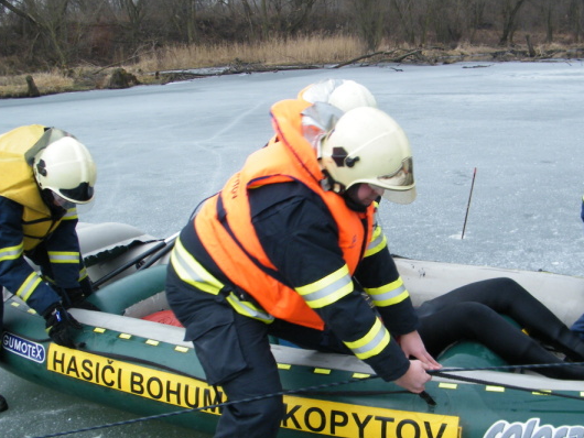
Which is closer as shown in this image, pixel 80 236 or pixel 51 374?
pixel 51 374

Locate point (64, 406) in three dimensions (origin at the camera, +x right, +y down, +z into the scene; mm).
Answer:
(-1065, 884, 3349)

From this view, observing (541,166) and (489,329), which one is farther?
(541,166)

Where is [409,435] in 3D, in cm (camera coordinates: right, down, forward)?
(41, 75, 238)

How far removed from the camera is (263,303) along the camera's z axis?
229 cm

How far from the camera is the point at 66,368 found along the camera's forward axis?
3.14 meters

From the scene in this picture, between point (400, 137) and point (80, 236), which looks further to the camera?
point (80, 236)

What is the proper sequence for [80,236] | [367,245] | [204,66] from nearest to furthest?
[367,245], [80,236], [204,66]

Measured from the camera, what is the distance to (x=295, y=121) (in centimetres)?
228

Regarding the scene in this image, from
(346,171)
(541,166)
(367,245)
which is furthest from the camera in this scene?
(541,166)

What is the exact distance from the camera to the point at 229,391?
230 centimetres

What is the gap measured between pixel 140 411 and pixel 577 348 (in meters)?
1.87

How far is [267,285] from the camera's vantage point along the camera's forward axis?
224 cm

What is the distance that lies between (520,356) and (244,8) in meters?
31.8

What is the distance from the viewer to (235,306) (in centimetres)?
233

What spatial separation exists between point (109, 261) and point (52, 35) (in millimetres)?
20242

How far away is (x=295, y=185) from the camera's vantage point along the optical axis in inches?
83.4

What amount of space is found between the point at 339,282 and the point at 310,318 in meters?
0.39

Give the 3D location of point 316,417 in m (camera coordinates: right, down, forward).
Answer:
(0.09, 0.72, 2.51)

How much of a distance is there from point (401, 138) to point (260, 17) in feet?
103

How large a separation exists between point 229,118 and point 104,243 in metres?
6.87

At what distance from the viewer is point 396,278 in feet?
8.42

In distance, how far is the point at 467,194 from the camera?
5832 millimetres
